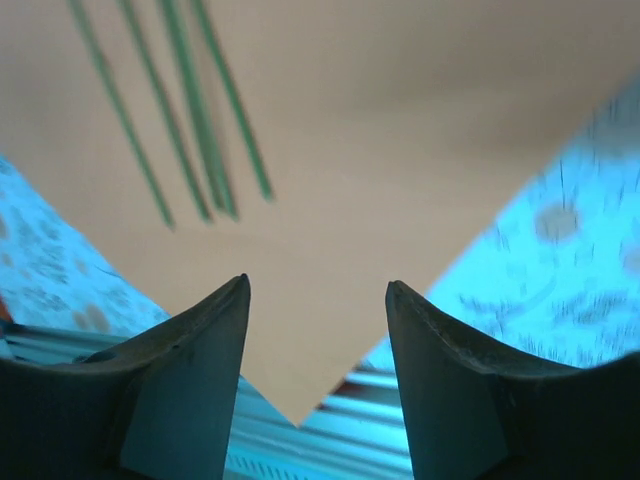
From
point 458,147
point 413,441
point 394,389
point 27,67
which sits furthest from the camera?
point 27,67

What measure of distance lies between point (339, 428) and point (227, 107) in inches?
10.25

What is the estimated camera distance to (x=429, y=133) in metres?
0.200

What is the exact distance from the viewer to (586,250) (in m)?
0.186

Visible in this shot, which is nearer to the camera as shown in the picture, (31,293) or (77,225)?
(77,225)

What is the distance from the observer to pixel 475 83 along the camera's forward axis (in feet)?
0.596

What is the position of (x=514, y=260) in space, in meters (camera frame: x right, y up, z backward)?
(0.100, -0.011, -0.204)

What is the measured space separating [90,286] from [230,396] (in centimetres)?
38.1

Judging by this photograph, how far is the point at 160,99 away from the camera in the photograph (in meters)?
0.277

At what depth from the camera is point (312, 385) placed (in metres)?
0.315

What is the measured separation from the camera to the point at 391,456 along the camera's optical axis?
30.3 centimetres

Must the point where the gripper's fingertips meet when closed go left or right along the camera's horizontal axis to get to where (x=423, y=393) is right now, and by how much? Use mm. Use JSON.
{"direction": "right", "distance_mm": 27}

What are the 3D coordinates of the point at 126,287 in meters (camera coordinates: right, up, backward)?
(-0.196, -0.049, -0.392)

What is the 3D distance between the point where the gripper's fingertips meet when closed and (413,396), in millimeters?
55

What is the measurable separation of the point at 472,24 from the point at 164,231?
26.9 centimetres

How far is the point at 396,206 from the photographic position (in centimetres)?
22.3

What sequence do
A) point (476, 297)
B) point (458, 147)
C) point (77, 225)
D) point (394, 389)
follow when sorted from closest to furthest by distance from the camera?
1. point (458, 147)
2. point (476, 297)
3. point (394, 389)
4. point (77, 225)

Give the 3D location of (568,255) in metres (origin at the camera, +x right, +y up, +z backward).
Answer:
(0.120, -0.008, -0.190)

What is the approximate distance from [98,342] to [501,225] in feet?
1.538

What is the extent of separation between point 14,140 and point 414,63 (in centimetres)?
40.4

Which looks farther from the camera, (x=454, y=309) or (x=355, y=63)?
(x=454, y=309)

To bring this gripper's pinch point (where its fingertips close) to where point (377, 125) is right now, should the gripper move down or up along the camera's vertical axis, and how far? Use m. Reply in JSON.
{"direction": "up", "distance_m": 0.080}

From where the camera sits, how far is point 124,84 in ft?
0.947

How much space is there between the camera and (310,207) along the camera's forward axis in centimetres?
25.1

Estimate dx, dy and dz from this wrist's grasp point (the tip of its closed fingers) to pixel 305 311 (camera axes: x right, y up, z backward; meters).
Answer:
(-0.010, -0.034, -0.138)

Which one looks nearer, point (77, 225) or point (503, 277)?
point (503, 277)

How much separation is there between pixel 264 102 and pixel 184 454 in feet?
0.664
